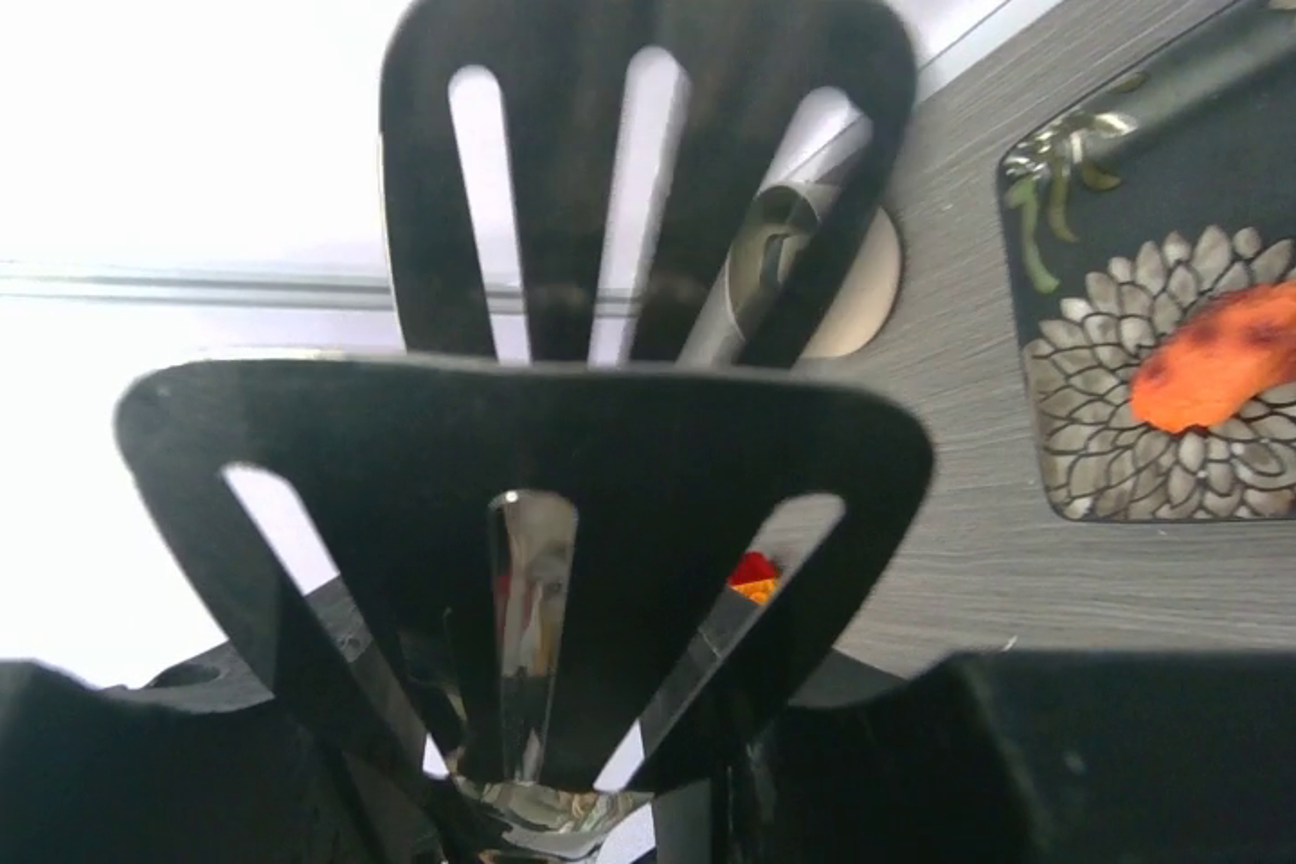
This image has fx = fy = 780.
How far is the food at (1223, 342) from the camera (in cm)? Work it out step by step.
True span ~ 3.8 cm
Opposite edges: (1204, 309), (1254, 397)
Apparent span = sqrt((1254 - 1204)**2 + (397 - 309)**2) = 101 px
Depth = focal length * true span / apparent span = 780 * 3.8 / 101 = 29.3 cm
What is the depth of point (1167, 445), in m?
0.33
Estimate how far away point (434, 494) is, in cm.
6.2
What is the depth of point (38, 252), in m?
0.77
